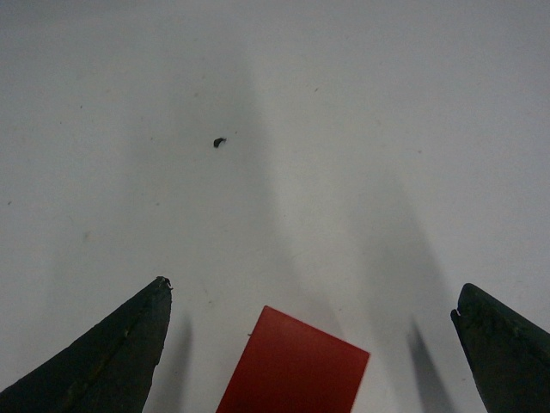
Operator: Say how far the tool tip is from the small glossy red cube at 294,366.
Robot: The fingertips are 0.021 meters from the small glossy red cube at 294,366.
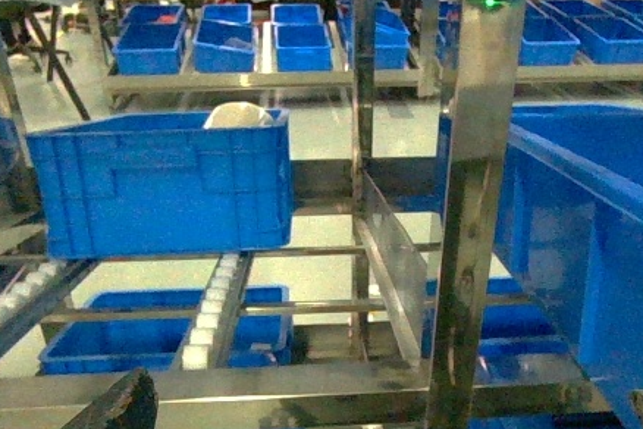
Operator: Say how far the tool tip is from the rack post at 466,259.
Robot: The fingertips are 0.336 meters from the rack post at 466,259.
